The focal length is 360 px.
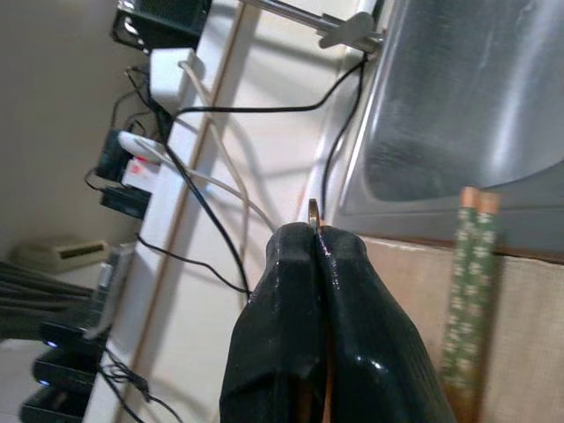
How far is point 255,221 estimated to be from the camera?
524mm

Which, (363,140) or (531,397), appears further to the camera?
(363,140)

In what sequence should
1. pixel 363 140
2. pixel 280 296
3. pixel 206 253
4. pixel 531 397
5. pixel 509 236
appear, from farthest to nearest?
pixel 206 253
pixel 363 140
pixel 509 236
pixel 531 397
pixel 280 296

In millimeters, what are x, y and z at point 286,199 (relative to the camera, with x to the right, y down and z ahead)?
(3, -19, 537)

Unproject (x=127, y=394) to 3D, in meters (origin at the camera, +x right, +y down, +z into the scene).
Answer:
(-0.221, 0.254, 0.495)

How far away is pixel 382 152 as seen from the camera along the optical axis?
0.429 metres

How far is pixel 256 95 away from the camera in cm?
53.4

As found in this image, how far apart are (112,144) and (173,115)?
113 mm

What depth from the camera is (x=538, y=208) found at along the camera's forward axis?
134 millimetres

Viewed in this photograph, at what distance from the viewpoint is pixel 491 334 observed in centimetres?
13.8

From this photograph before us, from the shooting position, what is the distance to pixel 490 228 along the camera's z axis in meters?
0.153

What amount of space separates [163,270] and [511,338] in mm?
456

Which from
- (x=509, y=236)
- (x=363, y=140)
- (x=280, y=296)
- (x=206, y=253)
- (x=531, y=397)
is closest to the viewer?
(x=280, y=296)

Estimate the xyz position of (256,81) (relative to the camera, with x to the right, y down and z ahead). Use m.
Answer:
(-0.042, -0.197, 0.534)

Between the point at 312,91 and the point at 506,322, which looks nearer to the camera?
the point at 506,322

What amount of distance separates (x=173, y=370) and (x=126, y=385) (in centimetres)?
6.4

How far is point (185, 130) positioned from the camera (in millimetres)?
490

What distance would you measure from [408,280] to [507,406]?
0.104 meters

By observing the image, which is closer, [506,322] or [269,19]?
[506,322]

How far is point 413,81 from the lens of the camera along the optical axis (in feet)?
1.459

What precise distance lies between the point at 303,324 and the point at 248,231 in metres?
0.462

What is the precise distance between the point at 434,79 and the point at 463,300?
37.5cm

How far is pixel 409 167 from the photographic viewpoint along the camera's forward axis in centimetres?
42.4
